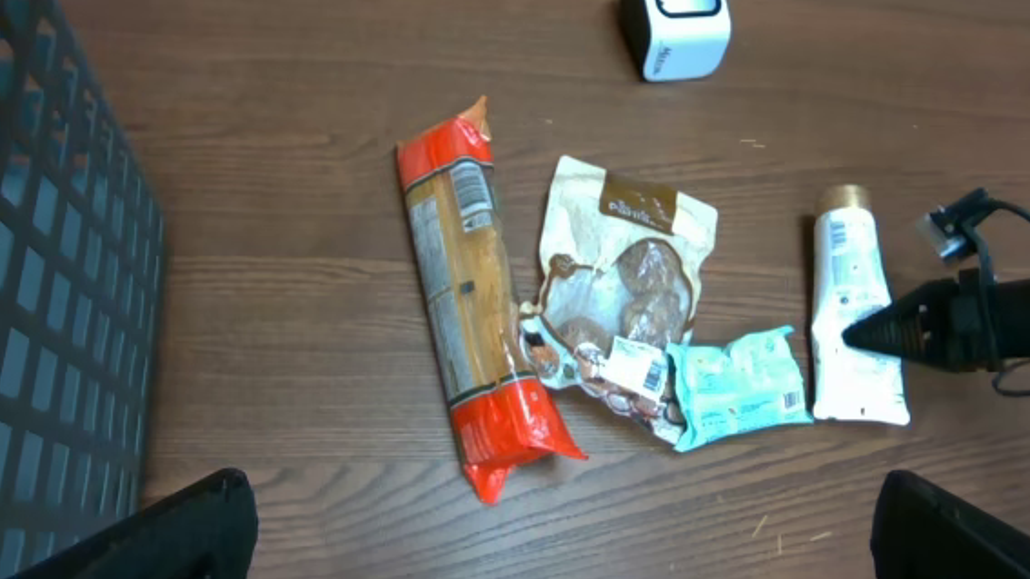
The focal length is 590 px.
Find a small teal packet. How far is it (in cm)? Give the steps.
Location: (736, 382)
Endpoints: (725, 348), (743, 433)
Apparent size = sqrt((743 - 725)**2 + (433 - 348)**2) = 87 px
Physical size ~ 6.6 cm
Distance from the camera = focal length * physical size / apparent size = 590 * 6.6 / 87 = 44.8 cm
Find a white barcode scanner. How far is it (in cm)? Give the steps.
Location: (674, 11)
Endpoints: (622, 23), (729, 23)
Apparent size = 729 - 622 = 107 px
Physical size ~ 10.8 cm
Distance from the camera = focal length * physical size / apparent size = 590 * 10.8 / 107 = 59.6 cm
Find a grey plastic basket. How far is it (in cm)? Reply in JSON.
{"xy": [66, 211], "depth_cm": 26.8}
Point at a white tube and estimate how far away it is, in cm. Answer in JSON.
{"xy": [856, 374], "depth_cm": 47.9}
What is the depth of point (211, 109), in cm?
49.7
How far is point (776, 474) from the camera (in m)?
0.463
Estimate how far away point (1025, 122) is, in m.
0.702
